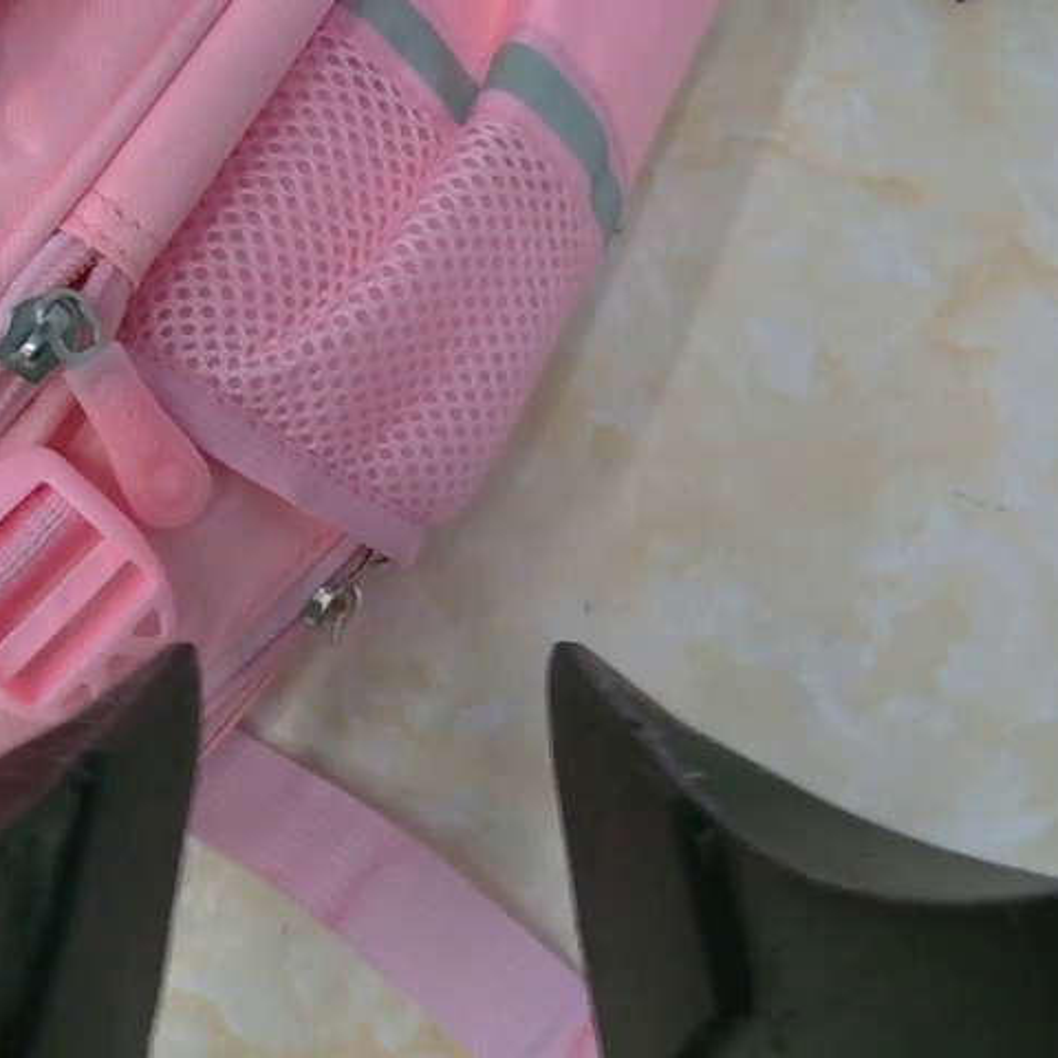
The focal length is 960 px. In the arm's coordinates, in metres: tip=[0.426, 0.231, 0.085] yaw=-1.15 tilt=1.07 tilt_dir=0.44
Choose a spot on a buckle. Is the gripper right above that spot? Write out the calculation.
Buckle: at (29, 587)
Going straight down, the gripper lands at: (391, 684)
Offset right in the image ≈ -0.049 m
Offset up in the image ≈ 0.010 m
Image right, in the arm's axes = (cos(yaw), sin(yaw)) = (cos(-1.15), sin(-1.15)) = (0.408, -0.913)
Image up, in the arm's axes = (-sin(yaw), cos(yaw)) = (0.913, 0.408)
Move = offset right × image right + offset up × image up = -0.049 × (0.408, -0.913) + 0.010 × (0.913, 0.408) = (-0.011, 0.049) m
New position = tip + move = (0.426, 0.231) + (-0.011, 0.049) = (0.415, 0.280) m
Distance to move = √((-0.011)² + 0.049²) = 0.050 m
Lined up (within 0.02 m)? 0.050 ≥ 0.02, so no
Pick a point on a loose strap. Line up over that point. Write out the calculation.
Loose strap: at (393, 882)
Going straight down, the gripper lands at: (391, 684)
Offset right in the image ≈ 0.000 m
Offset up in the image ≈ -0.043 m
Image right, in the arm's axes = (cos(yaw), sin(yaw)) = (cos(-1.15), sin(-1.15)) = (0.408, -0.913)
Image up, in the arm's axes = (-sin(yaw), cos(yaw)) = (0.913, 0.408)
Move = offset right × image right + offset up × image up = 0.000 × (0.408, -0.913) + (-0.043) × (0.913, 0.408) = (-0.039, -0.018) m
New position = tip + move = (0.426, 0.231) + (-0.039, -0.018) = (0.387, 0.213) m
Distance to move = √((-0.039)² + (-0.018)²) = 0.043 m
Lined up to begin with (within 0.02 m)? 0.043 ≥ 0.02, so no
